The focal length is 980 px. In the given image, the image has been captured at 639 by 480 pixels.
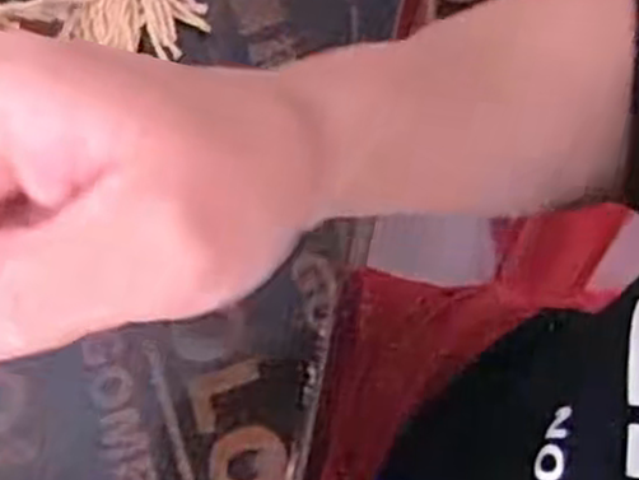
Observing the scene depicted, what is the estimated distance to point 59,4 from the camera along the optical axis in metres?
0.405

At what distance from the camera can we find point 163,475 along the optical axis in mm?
355

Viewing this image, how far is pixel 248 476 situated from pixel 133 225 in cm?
19.2

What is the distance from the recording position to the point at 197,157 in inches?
7.79

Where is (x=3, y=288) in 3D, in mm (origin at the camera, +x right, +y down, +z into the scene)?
(-58, 9, 185)

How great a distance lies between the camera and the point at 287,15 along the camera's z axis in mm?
424

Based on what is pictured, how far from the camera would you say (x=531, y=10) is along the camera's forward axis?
1.077ft

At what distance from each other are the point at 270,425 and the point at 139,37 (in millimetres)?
172

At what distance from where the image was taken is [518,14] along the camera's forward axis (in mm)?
328

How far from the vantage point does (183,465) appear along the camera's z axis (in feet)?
1.169

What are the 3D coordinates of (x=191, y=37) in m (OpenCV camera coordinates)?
(-0.054, -0.086, 0.418)

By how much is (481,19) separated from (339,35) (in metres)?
0.111

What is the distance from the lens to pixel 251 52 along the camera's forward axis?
425 millimetres

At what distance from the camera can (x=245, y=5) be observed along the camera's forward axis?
16.70 inches

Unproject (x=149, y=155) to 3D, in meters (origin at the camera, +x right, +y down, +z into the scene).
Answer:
(-0.033, -0.016, 0.192)

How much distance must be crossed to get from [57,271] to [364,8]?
272 mm
